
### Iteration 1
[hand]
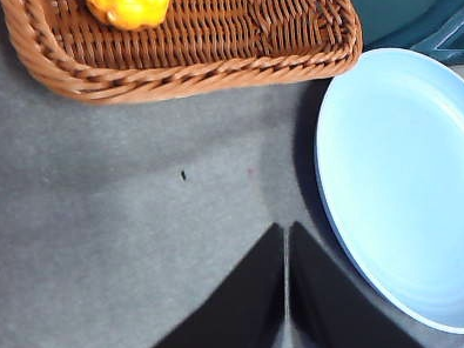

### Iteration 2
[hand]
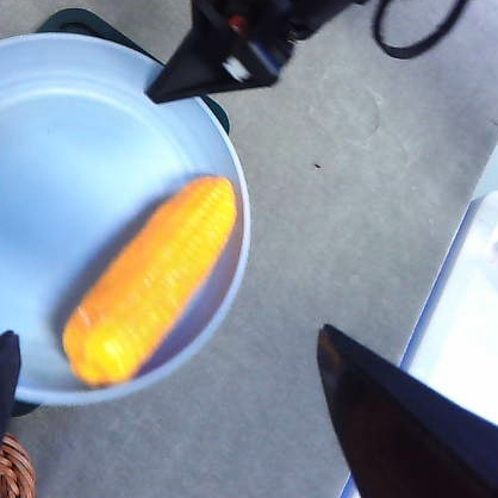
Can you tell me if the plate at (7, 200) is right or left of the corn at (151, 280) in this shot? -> Left
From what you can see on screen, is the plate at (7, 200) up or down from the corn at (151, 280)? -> Up
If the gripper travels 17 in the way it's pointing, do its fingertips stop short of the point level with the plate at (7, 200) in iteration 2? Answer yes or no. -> No
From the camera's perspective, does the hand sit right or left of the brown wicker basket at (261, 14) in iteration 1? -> Right
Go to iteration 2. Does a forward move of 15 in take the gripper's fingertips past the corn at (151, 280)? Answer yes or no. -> Yes
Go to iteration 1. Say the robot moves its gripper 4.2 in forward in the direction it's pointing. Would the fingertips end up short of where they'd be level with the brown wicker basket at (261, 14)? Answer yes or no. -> Yes
